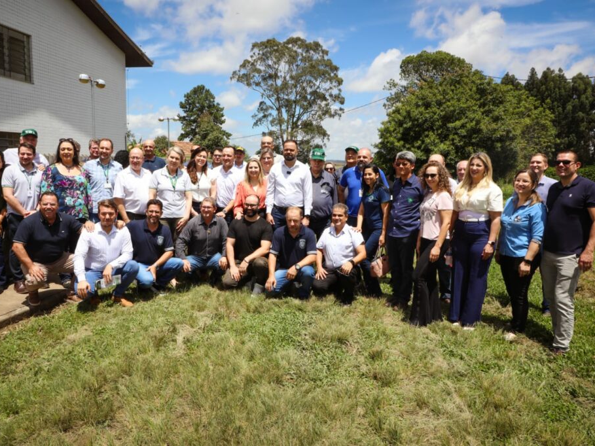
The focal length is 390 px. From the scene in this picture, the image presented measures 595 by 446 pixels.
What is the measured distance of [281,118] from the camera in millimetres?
38622

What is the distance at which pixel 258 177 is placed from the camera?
611 cm

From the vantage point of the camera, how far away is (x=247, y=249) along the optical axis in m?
5.79

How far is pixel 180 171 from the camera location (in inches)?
242

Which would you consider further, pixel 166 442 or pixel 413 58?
pixel 413 58

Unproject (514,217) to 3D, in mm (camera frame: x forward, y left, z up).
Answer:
(4432, -2417, 62)

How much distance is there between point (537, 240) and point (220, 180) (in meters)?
4.68

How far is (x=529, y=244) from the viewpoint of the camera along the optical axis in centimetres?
427

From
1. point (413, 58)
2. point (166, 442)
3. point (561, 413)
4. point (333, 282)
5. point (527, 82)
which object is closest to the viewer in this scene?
point (166, 442)

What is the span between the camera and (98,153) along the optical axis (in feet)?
22.1

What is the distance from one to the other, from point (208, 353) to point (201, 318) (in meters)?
0.85

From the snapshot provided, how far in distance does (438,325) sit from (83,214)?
4926mm

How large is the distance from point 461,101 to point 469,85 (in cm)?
395

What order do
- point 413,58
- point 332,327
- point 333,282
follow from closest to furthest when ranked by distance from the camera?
1. point 332,327
2. point 333,282
3. point 413,58

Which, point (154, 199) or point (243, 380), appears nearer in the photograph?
point (243, 380)

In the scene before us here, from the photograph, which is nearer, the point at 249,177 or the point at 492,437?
the point at 492,437

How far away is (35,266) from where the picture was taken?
4761 mm

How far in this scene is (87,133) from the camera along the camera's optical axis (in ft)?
46.5

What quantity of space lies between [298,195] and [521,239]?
113 inches

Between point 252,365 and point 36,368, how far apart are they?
2.00m

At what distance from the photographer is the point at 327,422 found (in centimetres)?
289

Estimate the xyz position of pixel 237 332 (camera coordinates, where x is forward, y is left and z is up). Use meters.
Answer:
(4.33, 0.68, -1.23)

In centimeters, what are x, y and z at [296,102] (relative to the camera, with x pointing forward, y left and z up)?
(3802, 10, 1181)
